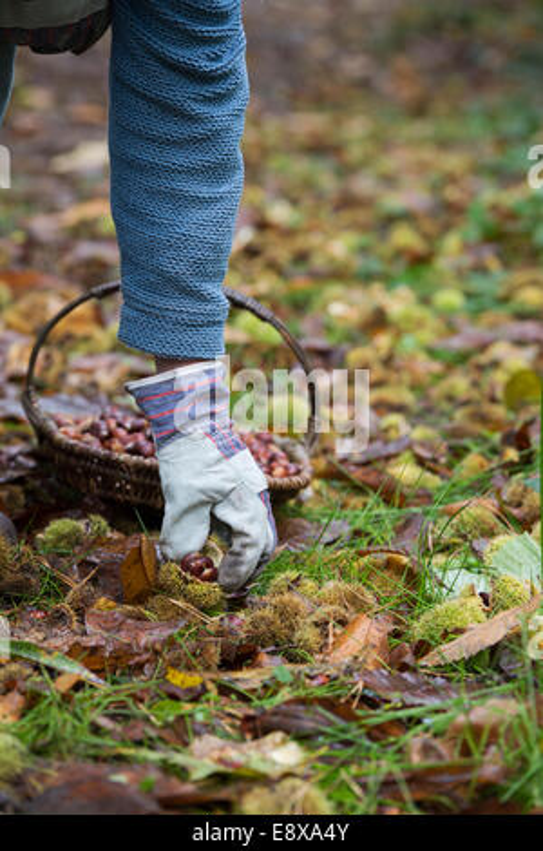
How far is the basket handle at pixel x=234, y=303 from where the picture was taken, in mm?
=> Approximately 1817 mm
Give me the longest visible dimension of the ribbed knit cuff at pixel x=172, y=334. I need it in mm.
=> Approximately 100 mm
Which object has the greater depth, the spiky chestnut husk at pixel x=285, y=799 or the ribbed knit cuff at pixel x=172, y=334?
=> The ribbed knit cuff
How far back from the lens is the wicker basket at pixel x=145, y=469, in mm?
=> Approximately 1705 mm
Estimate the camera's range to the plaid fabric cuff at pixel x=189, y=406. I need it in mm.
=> Approximately 1527 mm
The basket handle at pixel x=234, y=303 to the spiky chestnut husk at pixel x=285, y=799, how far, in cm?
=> Approximately 70.6 cm
